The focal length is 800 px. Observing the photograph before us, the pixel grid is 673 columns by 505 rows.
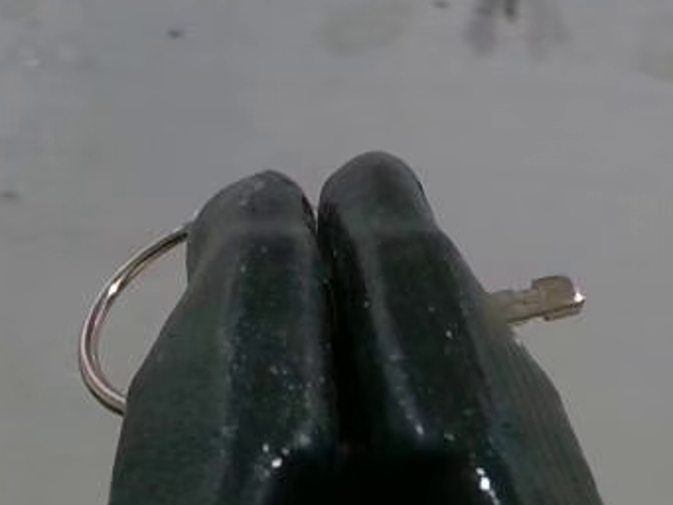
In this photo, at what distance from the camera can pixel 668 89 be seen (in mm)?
669

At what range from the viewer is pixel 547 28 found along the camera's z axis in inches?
25.92

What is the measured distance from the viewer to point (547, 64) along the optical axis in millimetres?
669

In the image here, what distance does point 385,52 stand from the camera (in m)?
0.677

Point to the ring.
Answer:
(125, 324)

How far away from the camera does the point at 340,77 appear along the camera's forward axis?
68.8 cm

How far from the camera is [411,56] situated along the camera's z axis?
0.676 metres
